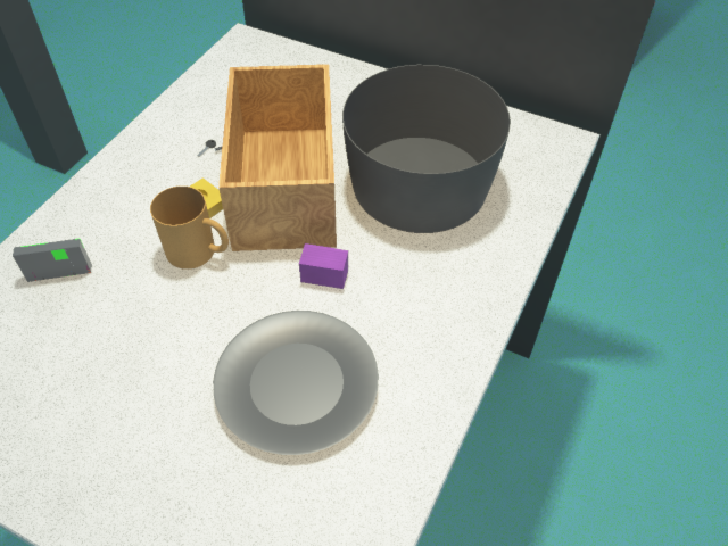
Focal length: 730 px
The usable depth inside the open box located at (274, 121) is 5 inches.
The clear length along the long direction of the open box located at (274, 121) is 10 inches.
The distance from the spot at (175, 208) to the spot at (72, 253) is 6 inches.
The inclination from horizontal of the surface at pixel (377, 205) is 82 deg.
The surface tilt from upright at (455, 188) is 4 deg.
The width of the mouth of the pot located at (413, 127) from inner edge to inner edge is 9 inches.
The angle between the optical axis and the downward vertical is 38 deg.
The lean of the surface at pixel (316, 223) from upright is 0 deg.
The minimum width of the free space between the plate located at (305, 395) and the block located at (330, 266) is 2 inches.
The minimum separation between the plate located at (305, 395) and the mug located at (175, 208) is 5 inches.
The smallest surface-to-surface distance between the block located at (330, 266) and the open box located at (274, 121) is 1 inch.
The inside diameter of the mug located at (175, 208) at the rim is 3 inches.
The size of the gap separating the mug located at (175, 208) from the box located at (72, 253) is 4 inches.
